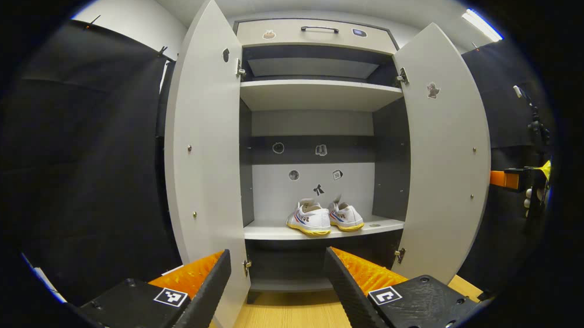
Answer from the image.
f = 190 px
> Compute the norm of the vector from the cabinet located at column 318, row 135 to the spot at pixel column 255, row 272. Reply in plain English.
The cabinet located at column 318, row 135 and the spot at pixel column 255, row 272 are 25.3 inches apart.
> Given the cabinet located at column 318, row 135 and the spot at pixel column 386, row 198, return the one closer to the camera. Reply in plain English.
Between the cabinet located at column 318, row 135 and the spot at pixel column 386, row 198, the one that comes first in depth is the spot at pixel column 386, row 198.
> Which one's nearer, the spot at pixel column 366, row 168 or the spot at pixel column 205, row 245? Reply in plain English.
Weighing the spot at pixel column 366, row 168 against the spot at pixel column 205, row 245 for camera distance, the nearer is the spot at pixel column 205, row 245.
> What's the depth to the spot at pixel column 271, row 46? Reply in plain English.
The spot at pixel column 271, row 46 is at a depth of 16.3 inches.
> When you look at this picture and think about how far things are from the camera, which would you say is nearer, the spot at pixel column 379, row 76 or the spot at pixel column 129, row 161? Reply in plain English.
Comparing the spot at pixel column 379, row 76 with the spot at pixel column 129, row 161, the nearer to the camera is the spot at pixel column 379, row 76.
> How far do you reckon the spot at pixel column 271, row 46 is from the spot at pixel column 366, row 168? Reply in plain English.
The spot at pixel column 271, row 46 and the spot at pixel column 366, row 168 are 23.8 inches apart.
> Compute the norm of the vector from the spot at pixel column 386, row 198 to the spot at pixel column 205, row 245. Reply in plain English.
The estimated distance from the spot at pixel column 205, row 245 to the spot at pixel column 386, row 198 is 23.0 inches.
